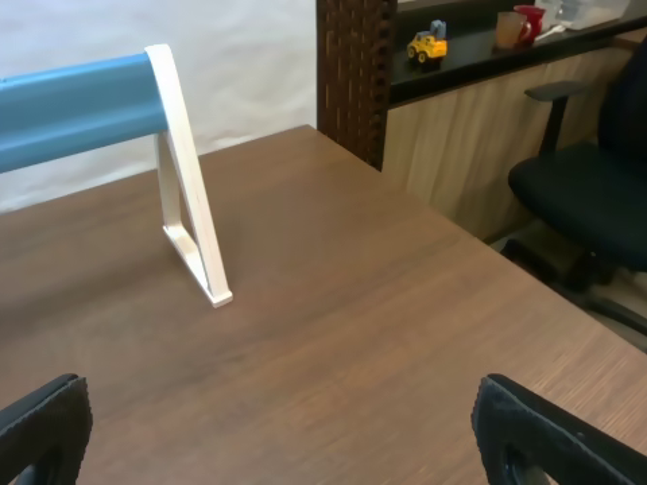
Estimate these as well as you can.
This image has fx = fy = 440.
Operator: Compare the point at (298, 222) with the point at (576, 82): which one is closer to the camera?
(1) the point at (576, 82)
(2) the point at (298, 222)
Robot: 2
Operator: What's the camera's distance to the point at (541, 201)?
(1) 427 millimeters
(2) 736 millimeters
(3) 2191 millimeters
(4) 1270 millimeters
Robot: 4
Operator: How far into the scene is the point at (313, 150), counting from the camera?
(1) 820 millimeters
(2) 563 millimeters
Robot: 1
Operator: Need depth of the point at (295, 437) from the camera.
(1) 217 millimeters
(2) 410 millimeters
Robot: 2
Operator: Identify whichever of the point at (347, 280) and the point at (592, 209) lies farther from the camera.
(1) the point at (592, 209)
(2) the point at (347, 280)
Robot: 1
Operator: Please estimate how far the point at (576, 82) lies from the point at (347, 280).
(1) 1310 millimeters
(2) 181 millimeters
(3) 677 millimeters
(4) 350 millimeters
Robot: 1
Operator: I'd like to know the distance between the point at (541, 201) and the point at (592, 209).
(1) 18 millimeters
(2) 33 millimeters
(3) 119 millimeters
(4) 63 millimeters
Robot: 3
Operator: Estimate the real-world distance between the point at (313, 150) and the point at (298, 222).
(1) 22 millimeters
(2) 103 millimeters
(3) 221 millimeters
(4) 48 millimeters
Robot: 3
